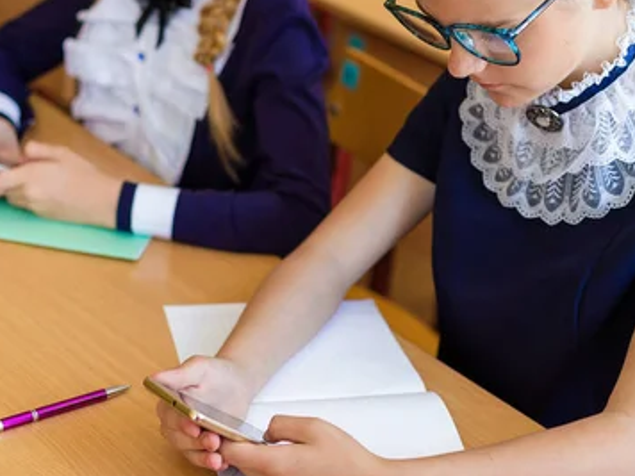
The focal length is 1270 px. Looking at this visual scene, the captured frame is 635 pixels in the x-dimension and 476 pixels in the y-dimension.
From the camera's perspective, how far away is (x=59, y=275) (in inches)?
55.8

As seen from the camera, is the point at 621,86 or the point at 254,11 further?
the point at 254,11

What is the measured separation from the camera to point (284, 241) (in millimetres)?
1590

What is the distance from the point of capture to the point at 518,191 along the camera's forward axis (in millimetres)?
1339

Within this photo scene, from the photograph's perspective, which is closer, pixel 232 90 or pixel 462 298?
pixel 462 298

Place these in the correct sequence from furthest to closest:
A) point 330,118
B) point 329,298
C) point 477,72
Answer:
point 330,118
point 329,298
point 477,72

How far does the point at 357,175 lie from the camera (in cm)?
235

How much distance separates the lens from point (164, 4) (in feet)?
5.73

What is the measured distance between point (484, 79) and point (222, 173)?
26.4 inches

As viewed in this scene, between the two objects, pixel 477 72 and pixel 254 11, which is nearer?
pixel 477 72

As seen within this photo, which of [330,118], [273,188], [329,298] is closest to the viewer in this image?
[329,298]

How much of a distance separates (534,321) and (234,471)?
41 cm

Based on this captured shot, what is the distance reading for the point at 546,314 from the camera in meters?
1.36

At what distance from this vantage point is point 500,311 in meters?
1.40

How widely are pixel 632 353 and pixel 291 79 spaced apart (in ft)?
2.15

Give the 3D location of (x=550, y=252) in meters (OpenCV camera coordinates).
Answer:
(0.25, 0.02, 1.33)

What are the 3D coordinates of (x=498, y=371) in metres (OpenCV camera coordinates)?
(0.21, 0.15, 1.45)

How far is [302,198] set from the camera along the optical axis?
63.7 inches

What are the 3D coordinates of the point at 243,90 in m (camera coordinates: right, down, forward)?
(-0.10, -0.20, 1.70)

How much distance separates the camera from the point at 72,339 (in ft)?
4.28

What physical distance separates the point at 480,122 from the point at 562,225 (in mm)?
151

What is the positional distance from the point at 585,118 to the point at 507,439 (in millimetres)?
331

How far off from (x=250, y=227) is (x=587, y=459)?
1.92 ft
